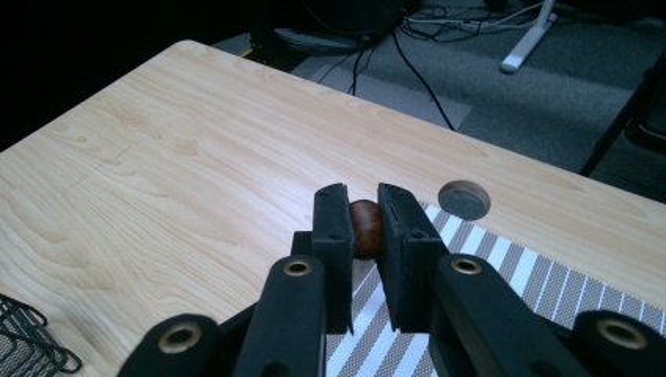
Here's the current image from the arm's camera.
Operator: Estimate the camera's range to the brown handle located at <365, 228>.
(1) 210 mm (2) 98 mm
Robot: 2
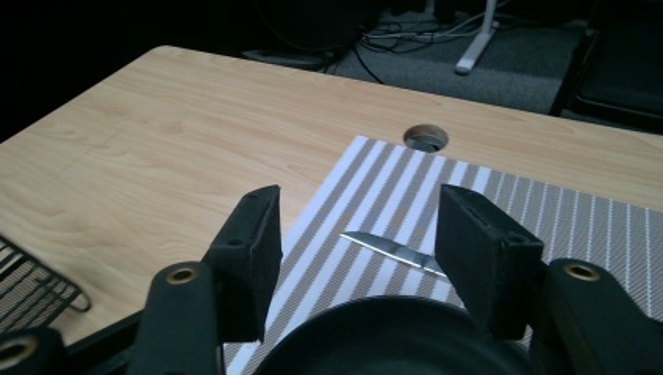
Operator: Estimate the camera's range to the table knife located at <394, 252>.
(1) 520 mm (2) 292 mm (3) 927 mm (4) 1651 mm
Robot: 2
